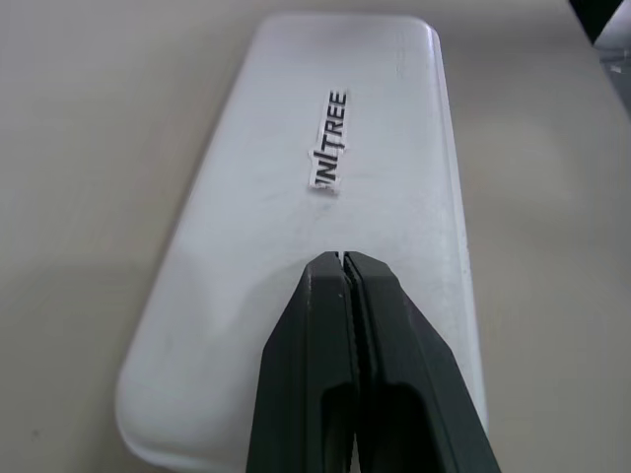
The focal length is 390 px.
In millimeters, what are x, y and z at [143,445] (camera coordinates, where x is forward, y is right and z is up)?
(81, -36, -44)

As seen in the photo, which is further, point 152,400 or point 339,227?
point 339,227

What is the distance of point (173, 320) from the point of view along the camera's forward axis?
9.5cm

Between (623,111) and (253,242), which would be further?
(623,111)

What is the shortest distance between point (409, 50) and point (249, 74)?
0.064 meters

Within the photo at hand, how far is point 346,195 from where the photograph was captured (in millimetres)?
115

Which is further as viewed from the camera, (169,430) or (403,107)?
(403,107)

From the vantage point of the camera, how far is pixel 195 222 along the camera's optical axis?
0.371ft

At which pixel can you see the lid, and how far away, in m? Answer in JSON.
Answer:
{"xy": [325, 118], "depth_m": 0.131}

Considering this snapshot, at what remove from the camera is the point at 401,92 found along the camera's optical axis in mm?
139

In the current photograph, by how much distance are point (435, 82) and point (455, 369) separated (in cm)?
11.5

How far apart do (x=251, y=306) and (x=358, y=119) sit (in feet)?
0.240

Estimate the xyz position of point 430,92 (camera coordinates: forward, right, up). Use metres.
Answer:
(0.139, 0.041, 0.052)

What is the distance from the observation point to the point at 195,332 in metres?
0.093

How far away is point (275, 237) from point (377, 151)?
1.74 inches

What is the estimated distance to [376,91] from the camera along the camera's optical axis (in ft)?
0.455

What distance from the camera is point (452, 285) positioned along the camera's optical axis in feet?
0.324

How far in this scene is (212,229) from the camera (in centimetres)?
11.0
